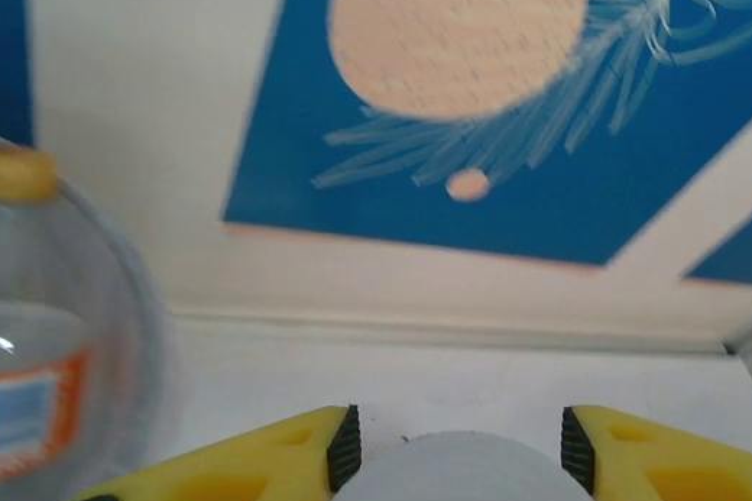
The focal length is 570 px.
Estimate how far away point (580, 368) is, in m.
0.712
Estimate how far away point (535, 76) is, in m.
0.419
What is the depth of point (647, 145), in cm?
50.5
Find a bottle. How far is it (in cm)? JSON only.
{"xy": [36, 336], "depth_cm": 24.1}
